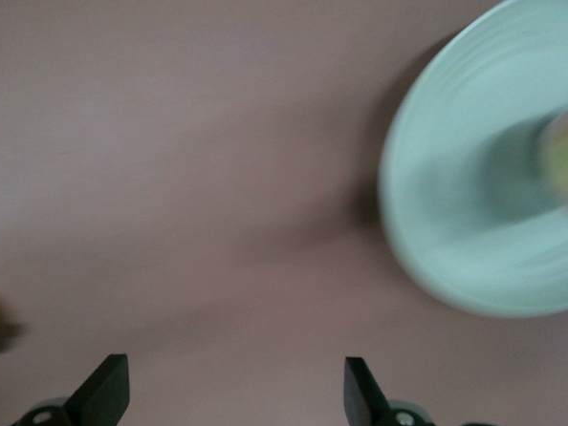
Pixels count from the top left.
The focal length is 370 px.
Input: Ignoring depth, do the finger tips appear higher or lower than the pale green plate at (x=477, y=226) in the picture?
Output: Lower
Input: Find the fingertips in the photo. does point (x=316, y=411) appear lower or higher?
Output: Lower
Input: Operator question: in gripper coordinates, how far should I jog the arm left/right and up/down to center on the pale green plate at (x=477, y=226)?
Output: Right 179 mm, then up 48 mm
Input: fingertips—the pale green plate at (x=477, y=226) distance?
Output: Around 226 mm
